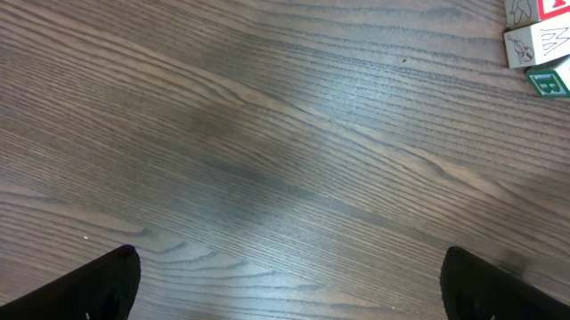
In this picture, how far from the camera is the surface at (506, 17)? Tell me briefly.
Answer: 24.2 cm, roughly.
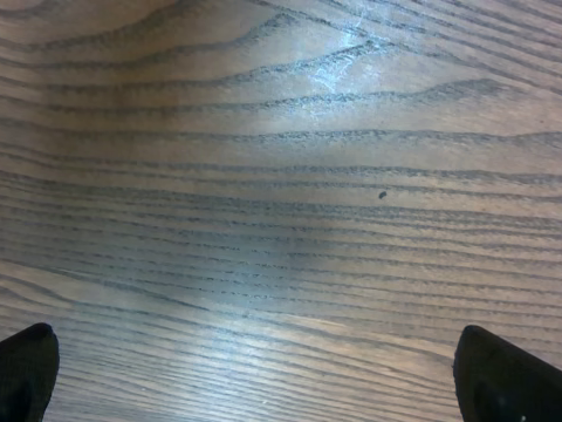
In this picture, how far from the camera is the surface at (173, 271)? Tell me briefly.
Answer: 16.2 cm, roughly.
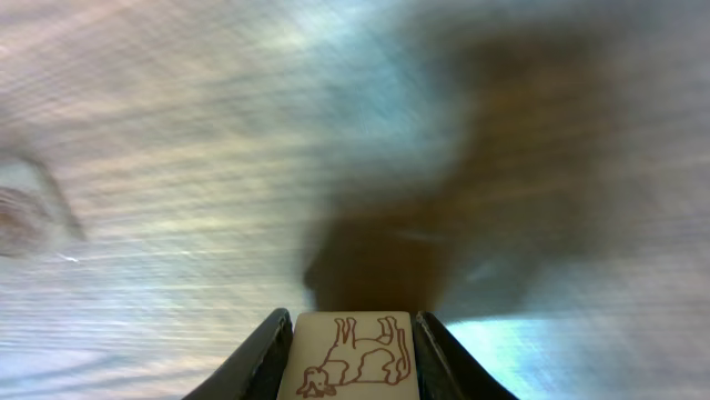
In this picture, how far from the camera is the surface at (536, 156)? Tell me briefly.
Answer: 7.5 cm, roughly.
